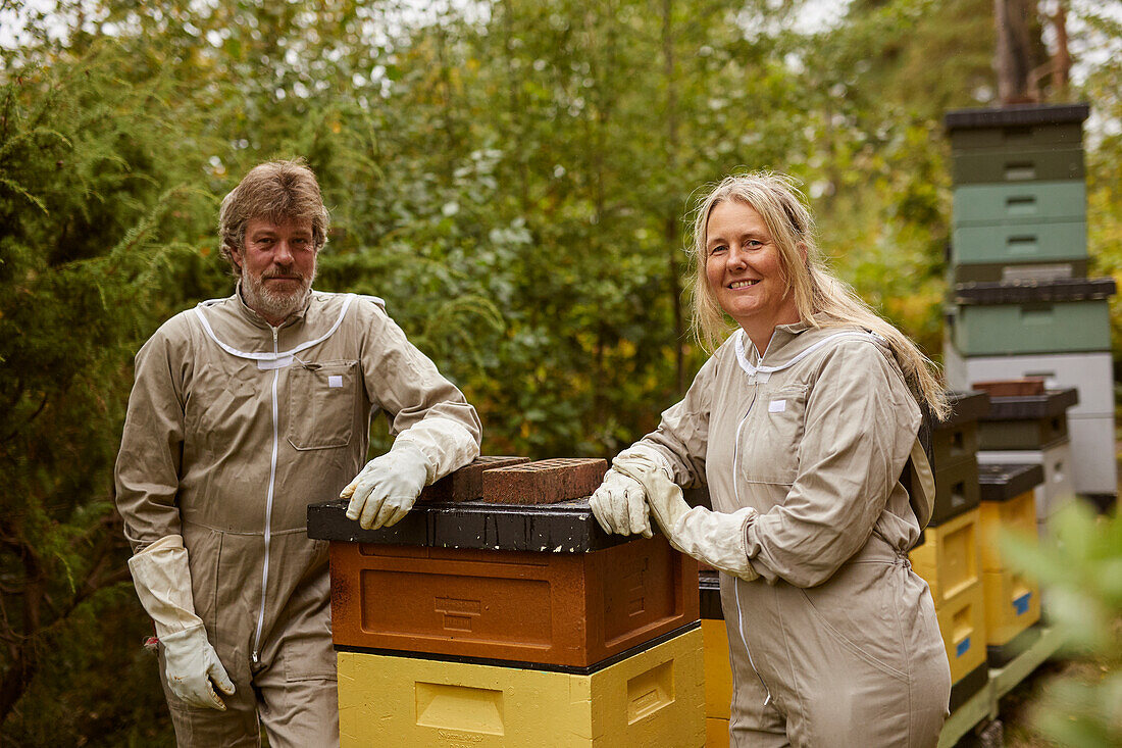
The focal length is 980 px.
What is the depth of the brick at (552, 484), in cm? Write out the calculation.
Opposite edges: (483, 487), (603, 476)
Real span ≈ 27.1 cm
Span in pixels = sqrt((603 - 483)^2 + (487 - 476)^2) = 121 px
Depth = focal length * real span / span in pixels = 980 * 27.1 / 121 = 219.5 cm
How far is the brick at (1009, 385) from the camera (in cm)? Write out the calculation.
Opposite edges: (972, 388), (1045, 384)
Real span ≈ 37.1 cm
Span in pixels = sqrt((1045 - 972)^2 + (388 - 384)^2) = 73 px
Depth = focal length * real span / span in pixels = 980 * 37.1 / 73 = 498.1 cm
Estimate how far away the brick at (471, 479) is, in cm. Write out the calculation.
Opposite edges: (419, 501), (529, 459)
Real span ≈ 27.6 cm
Span in pixels = sqrt((529 - 419)^2 + (501 - 459)^2) = 118 px
Depth = focal length * real span / span in pixels = 980 * 27.6 / 118 = 229.2 cm
